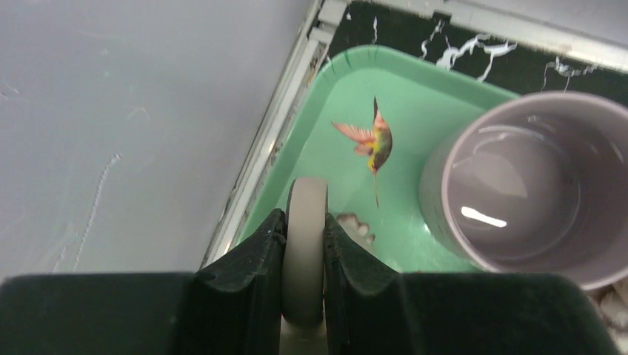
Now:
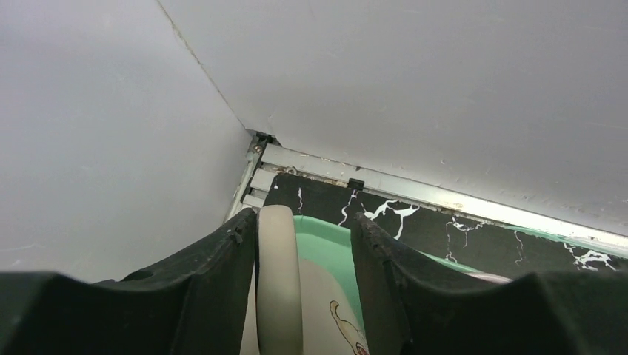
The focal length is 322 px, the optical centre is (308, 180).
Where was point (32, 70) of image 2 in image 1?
out of view
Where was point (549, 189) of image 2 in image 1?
out of view
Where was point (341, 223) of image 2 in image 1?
[419, 58]
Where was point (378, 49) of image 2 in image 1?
out of view
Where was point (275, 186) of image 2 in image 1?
[347, 16]
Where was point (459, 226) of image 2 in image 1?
[562, 70]
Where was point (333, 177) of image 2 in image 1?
[415, 9]
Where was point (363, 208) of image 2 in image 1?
[447, 44]
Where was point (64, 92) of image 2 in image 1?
out of view
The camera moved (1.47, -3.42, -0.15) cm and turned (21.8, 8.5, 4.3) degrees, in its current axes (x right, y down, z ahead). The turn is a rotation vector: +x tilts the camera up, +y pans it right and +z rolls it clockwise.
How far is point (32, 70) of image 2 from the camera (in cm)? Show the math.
Match in image 1: out of view, so can't triangulate
Depth by eye ≈ 13.8 cm
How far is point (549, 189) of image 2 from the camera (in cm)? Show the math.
Match in image 1: out of view, so can't triangulate
Depth by eye ≈ 23.3 cm
